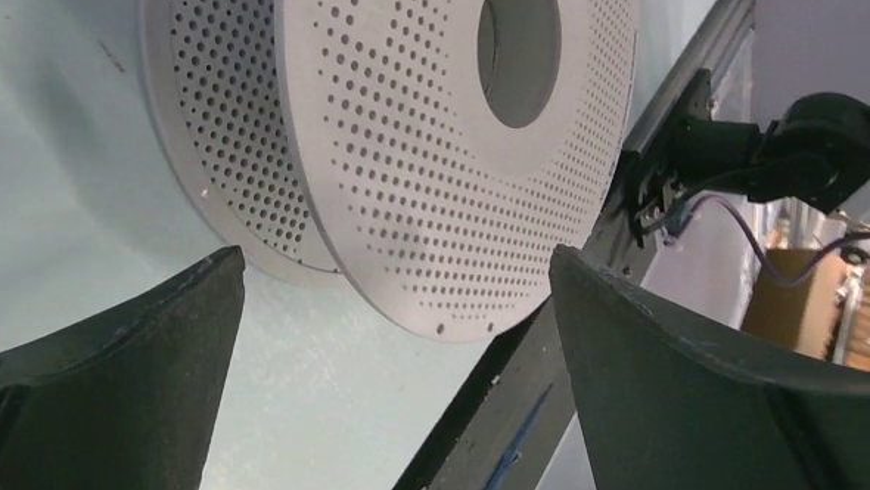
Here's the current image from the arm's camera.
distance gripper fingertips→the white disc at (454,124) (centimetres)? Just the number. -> 4.3
